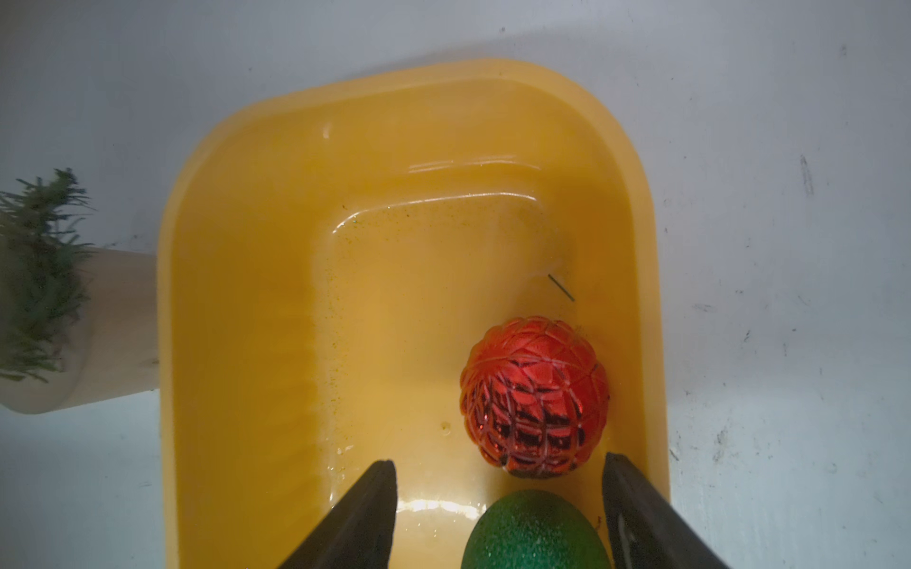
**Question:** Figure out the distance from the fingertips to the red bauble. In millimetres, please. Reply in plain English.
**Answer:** The distance from the fingertips to the red bauble is 29mm.

